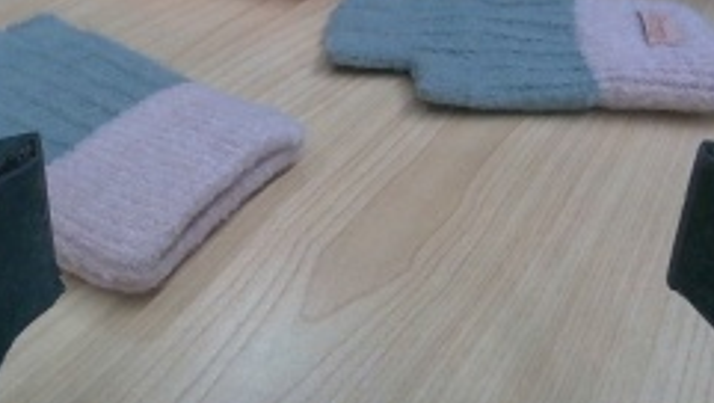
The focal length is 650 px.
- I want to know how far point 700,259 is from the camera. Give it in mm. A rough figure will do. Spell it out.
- ninety-four millimetres
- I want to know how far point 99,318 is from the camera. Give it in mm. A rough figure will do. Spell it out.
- one hundred sixty millimetres
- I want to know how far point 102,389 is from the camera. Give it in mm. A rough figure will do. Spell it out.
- one hundred forty-five millimetres
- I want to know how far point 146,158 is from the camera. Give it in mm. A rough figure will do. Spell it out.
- one hundred ninety millimetres
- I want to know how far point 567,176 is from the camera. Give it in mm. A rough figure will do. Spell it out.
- two hundred fifteen millimetres
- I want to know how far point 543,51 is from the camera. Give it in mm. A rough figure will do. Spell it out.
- two hundred fifty-nine millimetres
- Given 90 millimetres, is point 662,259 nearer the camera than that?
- no
